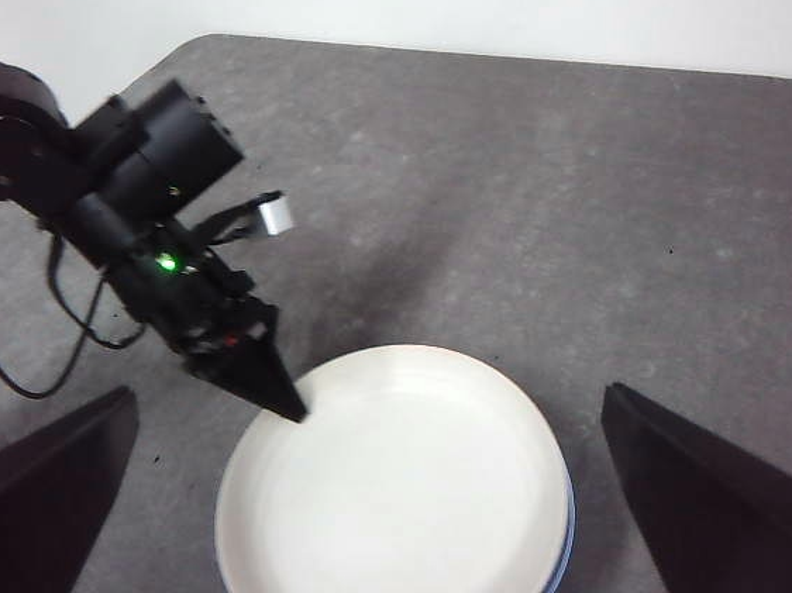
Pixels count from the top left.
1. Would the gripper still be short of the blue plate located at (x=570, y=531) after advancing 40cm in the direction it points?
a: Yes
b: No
b
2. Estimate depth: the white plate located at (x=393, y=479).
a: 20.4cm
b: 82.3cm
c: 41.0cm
c
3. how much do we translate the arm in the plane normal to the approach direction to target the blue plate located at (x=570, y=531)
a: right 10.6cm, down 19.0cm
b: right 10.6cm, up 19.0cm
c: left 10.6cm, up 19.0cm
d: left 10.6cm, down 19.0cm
a
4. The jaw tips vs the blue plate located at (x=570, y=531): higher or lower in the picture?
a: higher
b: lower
a
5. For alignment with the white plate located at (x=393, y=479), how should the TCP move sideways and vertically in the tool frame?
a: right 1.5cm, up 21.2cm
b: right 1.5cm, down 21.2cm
b
